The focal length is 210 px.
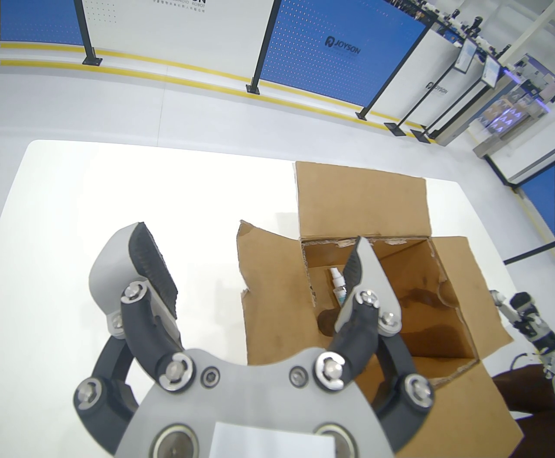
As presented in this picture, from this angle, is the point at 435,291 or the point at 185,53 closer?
the point at 435,291

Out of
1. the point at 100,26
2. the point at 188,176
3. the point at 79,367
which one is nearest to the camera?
the point at 79,367

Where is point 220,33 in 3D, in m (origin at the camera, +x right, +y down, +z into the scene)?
(-0.370, -1.733, 1.717)

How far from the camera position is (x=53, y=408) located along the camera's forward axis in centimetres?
24.9

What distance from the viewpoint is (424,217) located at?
0.400 metres

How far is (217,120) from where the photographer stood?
179.5 centimetres

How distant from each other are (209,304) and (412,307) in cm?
42.6

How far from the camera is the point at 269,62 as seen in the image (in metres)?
1.998

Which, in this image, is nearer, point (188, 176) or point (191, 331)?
point (191, 331)

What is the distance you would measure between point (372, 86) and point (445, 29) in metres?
0.832

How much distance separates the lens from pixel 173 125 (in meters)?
1.612

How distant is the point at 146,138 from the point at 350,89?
2298 millimetres

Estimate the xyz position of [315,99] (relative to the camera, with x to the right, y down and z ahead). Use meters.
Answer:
(0.623, -1.563, 2.416)

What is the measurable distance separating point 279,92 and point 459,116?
2.767 m

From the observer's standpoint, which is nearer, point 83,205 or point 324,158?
point 83,205

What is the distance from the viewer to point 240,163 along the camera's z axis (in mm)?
546

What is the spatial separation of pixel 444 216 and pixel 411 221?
1.799ft

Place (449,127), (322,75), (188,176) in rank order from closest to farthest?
(188,176)
(322,75)
(449,127)

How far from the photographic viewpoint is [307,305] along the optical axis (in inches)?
10.01

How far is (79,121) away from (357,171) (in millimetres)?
1903

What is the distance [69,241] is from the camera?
1.137 feet

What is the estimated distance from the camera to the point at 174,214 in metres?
0.430

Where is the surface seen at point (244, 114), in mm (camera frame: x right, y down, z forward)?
(-172, -1115, 1950)
